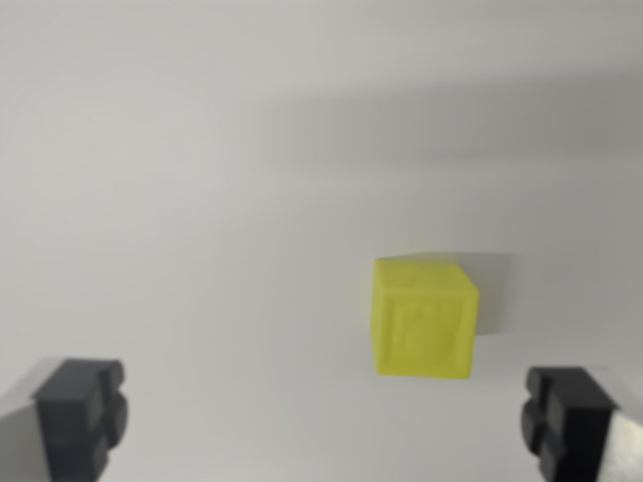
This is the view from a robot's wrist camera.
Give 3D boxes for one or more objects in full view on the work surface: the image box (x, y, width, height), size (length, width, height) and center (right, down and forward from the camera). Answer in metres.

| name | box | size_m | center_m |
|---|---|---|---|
| yellow cube | [371, 258, 107, 121] | [0.057, 0.056, 0.050] | [0.058, 0.044, 0.308] |

